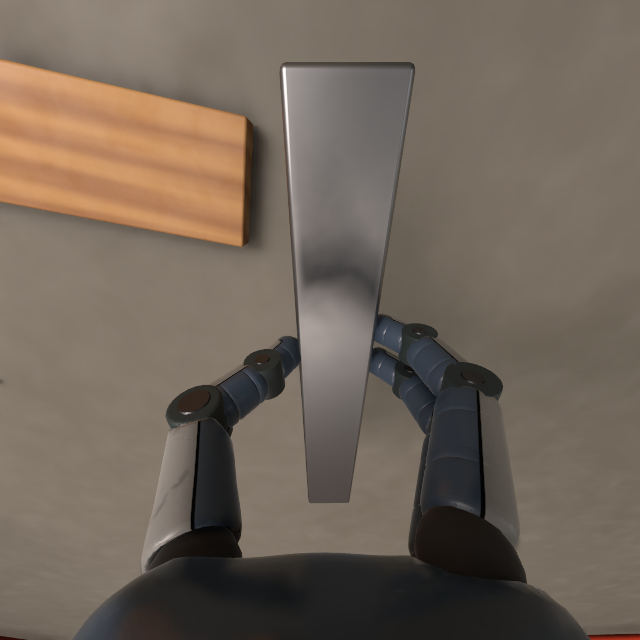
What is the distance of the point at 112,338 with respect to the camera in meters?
0.240

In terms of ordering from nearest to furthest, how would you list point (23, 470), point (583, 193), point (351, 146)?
point (351, 146), point (583, 193), point (23, 470)

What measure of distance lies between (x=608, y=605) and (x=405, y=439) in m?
0.980

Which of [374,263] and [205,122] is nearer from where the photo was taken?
[374,263]

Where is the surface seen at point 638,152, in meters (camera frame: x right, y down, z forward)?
(0.226, -0.119, 0.165)

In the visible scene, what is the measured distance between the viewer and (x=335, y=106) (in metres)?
0.062

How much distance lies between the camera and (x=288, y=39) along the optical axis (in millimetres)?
140

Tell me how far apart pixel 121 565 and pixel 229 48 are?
89.4 cm

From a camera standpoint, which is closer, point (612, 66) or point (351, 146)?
point (351, 146)

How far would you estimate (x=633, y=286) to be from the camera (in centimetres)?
21.2

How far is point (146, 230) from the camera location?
0.626 ft

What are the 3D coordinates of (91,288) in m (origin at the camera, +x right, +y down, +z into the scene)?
(-0.210, -0.029, 0.214)

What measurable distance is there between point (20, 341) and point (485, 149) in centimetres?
45.7

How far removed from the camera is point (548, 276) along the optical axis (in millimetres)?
208

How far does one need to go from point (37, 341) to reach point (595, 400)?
0.627 metres

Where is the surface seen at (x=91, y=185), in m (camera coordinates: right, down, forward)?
(-0.157, -0.092, 0.160)

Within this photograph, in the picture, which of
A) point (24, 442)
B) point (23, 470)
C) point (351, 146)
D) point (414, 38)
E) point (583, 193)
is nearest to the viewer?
point (351, 146)

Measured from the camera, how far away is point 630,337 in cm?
23.7

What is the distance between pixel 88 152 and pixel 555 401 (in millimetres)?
496

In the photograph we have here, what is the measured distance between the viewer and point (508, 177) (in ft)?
0.567

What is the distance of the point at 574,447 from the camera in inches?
12.62

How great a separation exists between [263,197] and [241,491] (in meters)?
0.427
